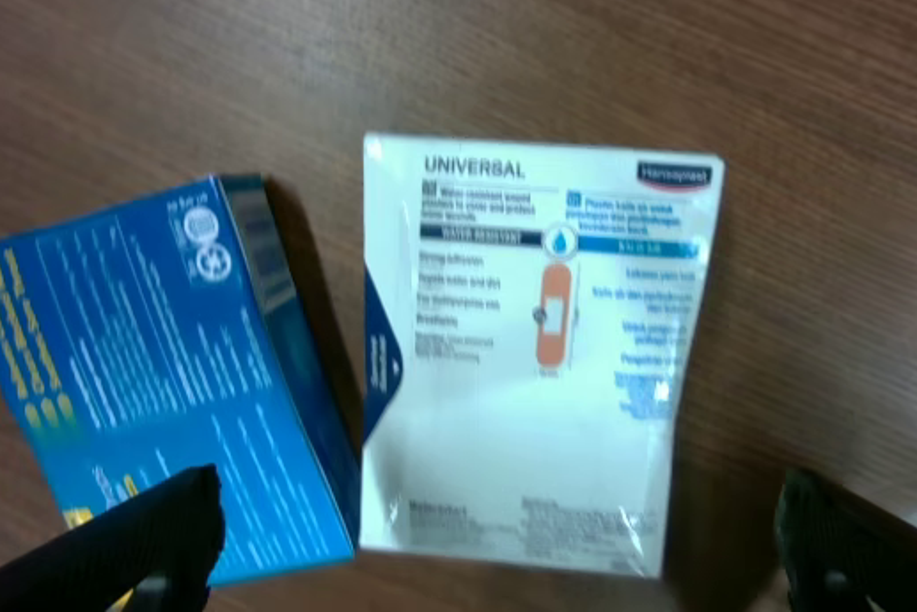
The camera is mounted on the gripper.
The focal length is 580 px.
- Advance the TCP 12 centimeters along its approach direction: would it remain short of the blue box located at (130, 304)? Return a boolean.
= False
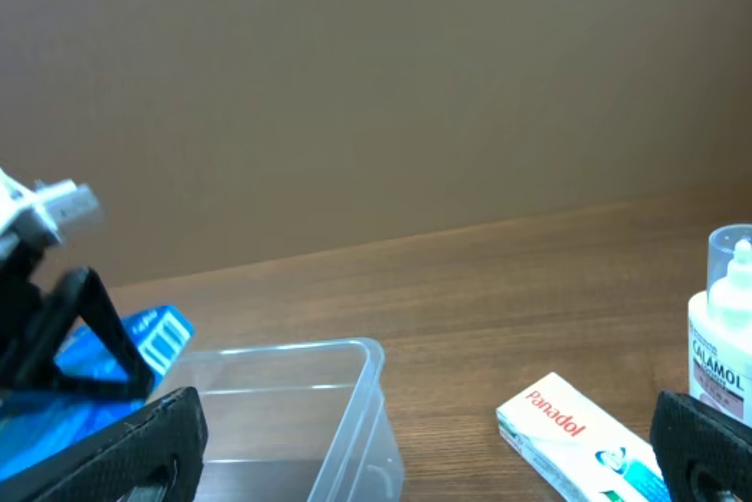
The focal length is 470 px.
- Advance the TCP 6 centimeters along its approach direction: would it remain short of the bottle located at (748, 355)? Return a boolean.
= True
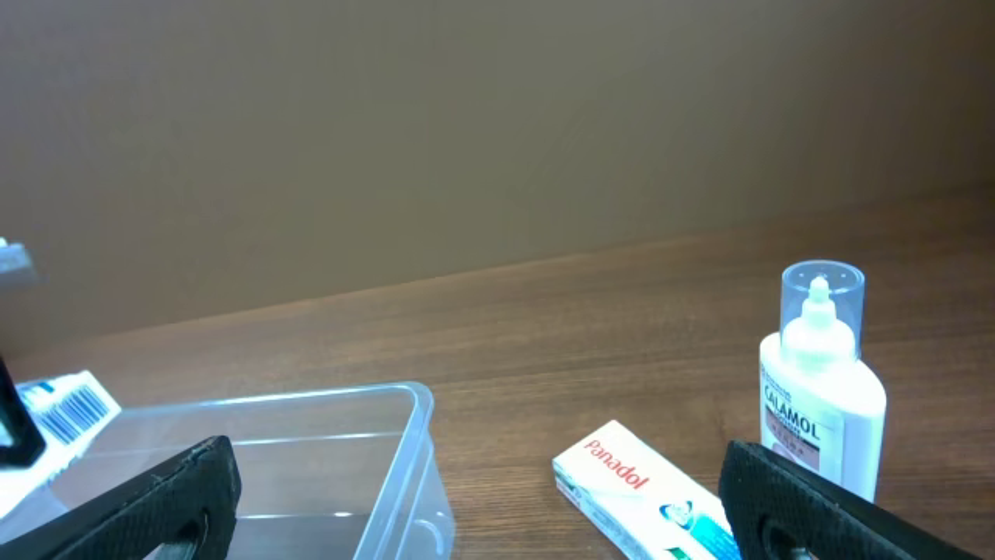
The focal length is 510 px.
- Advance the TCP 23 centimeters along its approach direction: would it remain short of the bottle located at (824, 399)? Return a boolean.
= False
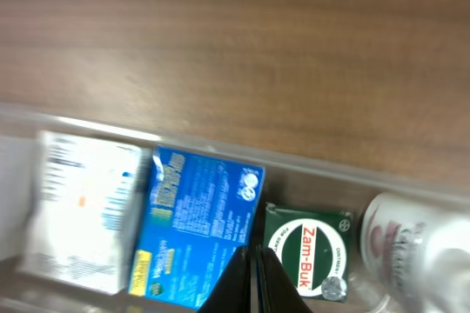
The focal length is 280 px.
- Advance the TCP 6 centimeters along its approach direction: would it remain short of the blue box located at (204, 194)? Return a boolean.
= True
